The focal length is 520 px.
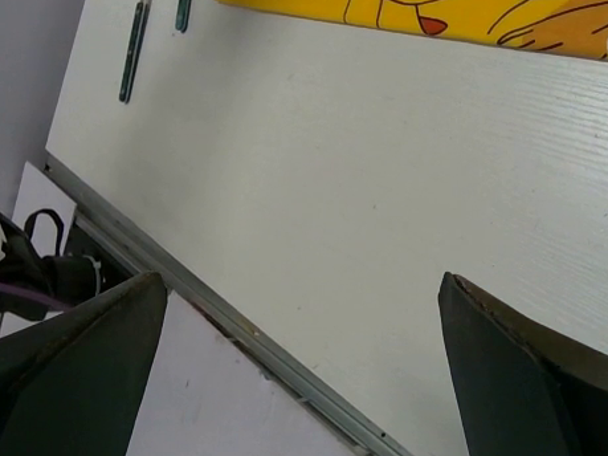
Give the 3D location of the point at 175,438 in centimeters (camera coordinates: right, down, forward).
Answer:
(-12.2, 20.0, 49.7)

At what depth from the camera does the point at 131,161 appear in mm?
604

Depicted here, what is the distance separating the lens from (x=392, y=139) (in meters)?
0.364

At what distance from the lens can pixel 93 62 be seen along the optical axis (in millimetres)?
695

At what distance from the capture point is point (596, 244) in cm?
27.1

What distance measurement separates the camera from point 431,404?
0.328m

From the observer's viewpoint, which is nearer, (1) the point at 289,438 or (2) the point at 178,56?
(1) the point at 289,438

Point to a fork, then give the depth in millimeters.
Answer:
[139, 13], 609 millimeters

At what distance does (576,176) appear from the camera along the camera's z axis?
28.0cm

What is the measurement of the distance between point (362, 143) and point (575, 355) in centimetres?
30.8

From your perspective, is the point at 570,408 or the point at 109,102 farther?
the point at 109,102

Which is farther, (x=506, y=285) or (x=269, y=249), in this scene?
(x=269, y=249)

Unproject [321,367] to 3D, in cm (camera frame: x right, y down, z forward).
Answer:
(1.3, 10.5, 39.1)

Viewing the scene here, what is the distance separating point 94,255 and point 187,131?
20.4 cm

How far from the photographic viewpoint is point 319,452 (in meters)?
0.380

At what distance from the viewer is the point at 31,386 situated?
0.084 meters

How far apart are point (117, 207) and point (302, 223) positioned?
0.298 m

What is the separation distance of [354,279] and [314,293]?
0.131ft
